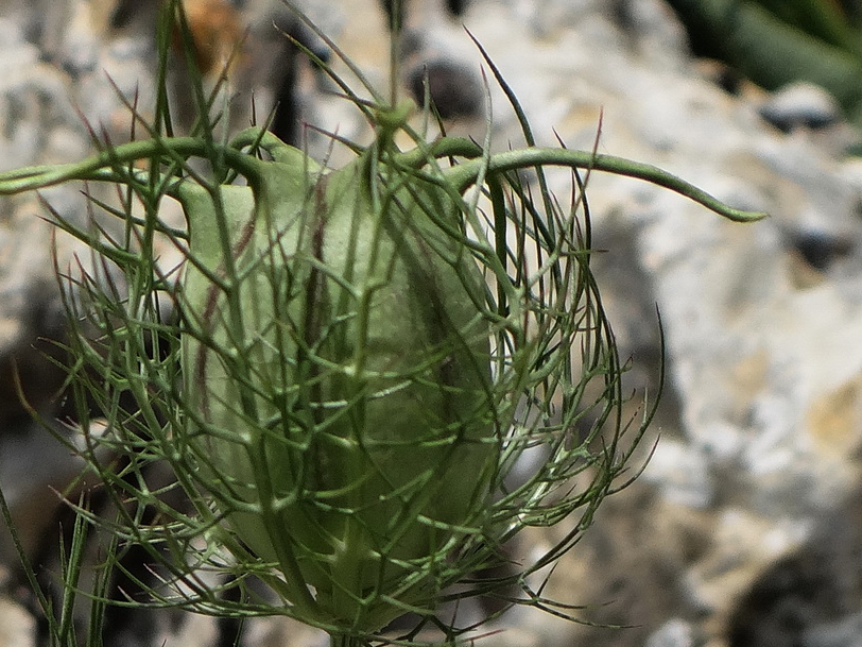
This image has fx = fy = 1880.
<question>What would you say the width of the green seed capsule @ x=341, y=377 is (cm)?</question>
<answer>Somewhere near 1.9 cm.</answer>
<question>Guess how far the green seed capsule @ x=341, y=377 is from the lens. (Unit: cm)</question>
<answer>Estimated at 11.7 cm.</answer>
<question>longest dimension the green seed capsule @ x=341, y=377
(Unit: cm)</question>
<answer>Approximately 3.0 cm.</answer>
